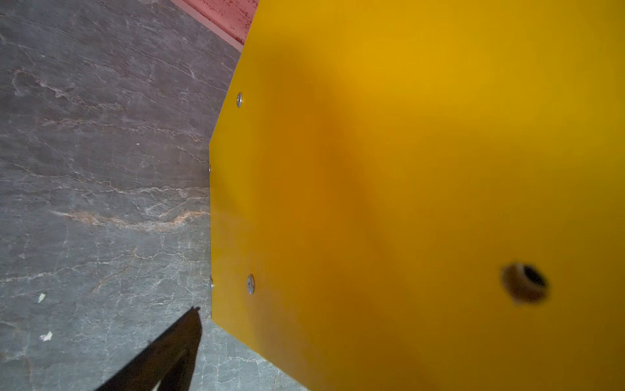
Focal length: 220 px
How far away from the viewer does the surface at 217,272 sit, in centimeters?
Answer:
I'd estimate 22.0 cm.
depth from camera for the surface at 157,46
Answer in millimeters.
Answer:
About 291 mm.
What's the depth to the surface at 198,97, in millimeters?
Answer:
Maybe 302 mm.
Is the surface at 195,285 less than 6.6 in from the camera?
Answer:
No.
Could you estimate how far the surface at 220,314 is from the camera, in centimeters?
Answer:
About 20.5 cm.
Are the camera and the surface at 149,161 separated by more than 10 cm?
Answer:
Yes.
